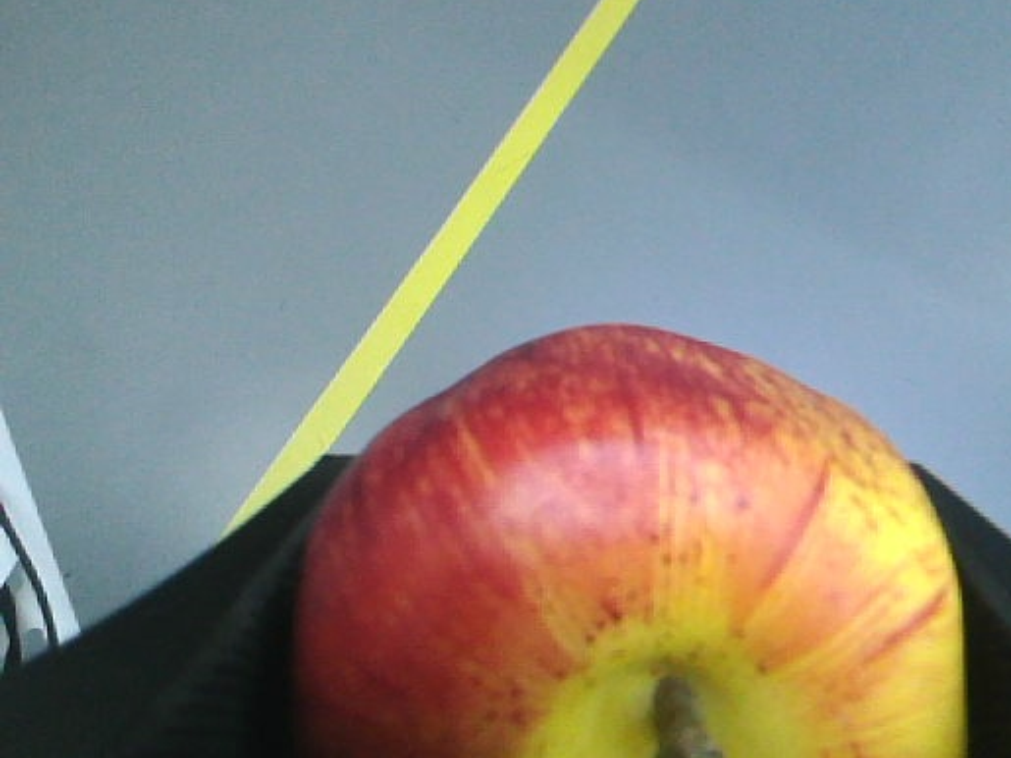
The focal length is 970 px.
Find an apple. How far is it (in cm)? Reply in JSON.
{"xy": [631, 562], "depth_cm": 8.4}
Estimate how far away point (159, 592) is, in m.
0.087
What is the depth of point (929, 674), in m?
0.088
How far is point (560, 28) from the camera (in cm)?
153.5
